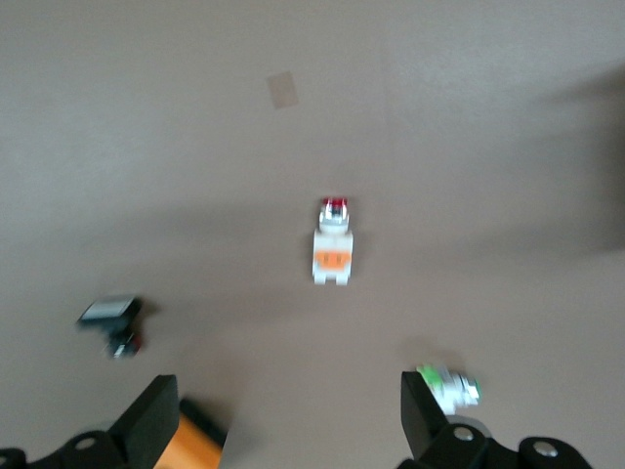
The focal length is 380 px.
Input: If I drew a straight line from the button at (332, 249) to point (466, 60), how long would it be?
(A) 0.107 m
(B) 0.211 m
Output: B
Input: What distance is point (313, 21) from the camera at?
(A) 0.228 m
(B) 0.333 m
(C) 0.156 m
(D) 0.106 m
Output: B
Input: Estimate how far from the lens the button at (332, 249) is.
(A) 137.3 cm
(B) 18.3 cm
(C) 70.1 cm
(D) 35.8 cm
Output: D
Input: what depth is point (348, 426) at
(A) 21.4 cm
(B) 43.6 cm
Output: B
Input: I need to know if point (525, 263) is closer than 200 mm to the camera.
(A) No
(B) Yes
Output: A
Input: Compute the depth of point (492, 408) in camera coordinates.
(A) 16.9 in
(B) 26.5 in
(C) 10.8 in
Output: A
